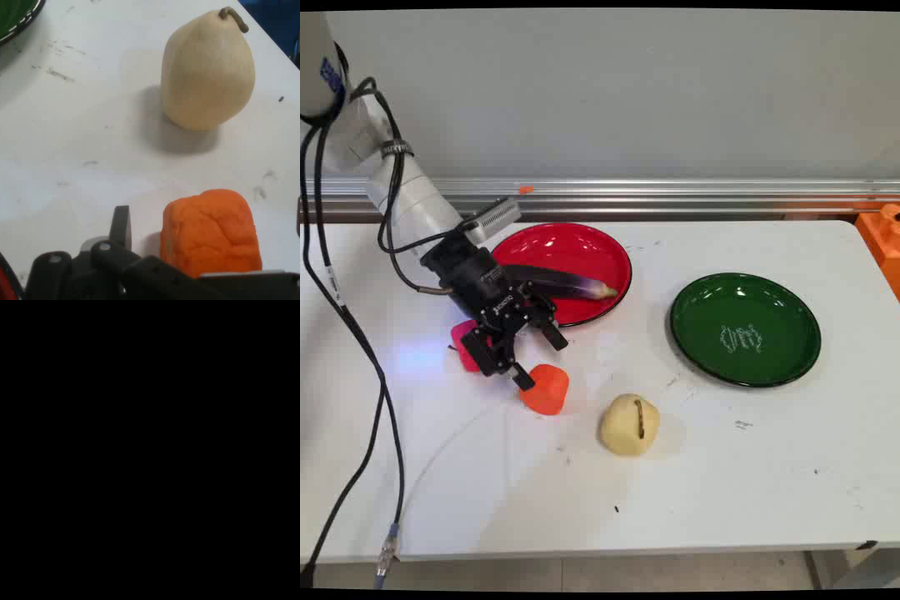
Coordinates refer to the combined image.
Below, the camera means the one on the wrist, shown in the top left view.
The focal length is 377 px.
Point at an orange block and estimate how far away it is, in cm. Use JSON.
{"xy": [210, 233], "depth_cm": 20.0}
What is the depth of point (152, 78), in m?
0.32
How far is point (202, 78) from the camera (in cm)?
24.6
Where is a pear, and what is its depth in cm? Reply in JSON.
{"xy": [208, 70], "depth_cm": 24.4}
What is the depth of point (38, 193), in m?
0.25
